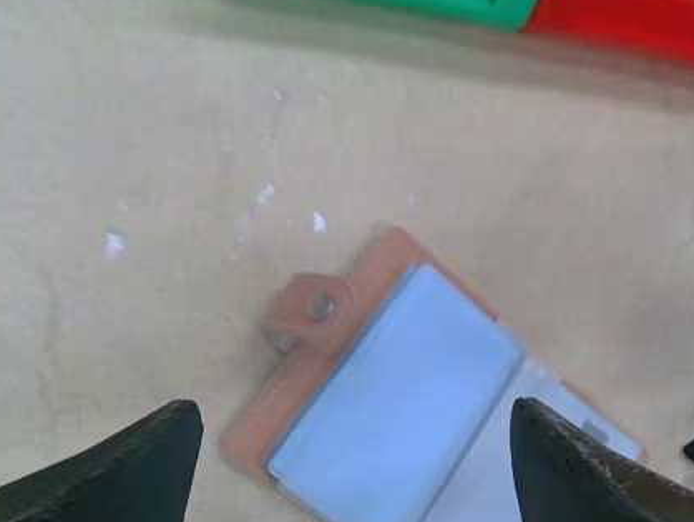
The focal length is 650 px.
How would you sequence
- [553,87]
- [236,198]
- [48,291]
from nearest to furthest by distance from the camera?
[48,291]
[236,198]
[553,87]

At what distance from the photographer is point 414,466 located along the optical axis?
23.3 centimetres

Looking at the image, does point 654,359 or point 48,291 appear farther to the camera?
point 654,359

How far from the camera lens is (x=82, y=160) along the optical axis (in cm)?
21.9

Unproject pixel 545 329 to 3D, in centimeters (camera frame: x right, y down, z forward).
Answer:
(8.4, 2.9, 26.9)

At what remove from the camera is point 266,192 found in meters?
0.237

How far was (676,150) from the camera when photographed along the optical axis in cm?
29.6

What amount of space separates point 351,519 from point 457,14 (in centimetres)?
18.5

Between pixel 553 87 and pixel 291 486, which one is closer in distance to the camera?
pixel 291 486

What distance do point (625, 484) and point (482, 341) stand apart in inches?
6.17

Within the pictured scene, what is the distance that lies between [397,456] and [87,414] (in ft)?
0.352

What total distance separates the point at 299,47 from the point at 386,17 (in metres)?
0.038

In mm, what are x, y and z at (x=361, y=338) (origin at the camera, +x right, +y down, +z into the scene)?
(5, 28, 234)

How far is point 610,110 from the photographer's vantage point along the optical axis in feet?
0.937

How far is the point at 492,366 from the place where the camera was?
24.5cm

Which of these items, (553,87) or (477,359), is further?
(553,87)

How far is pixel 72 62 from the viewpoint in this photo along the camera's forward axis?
0.724 feet

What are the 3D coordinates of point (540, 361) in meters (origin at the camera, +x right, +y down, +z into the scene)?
(0.082, 0.042, 0.267)

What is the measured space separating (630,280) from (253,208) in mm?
171

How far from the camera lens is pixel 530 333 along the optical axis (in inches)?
10.49

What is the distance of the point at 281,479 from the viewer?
0.220 metres

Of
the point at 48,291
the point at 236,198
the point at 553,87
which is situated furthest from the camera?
the point at 553,87

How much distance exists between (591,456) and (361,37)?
0.635 feet
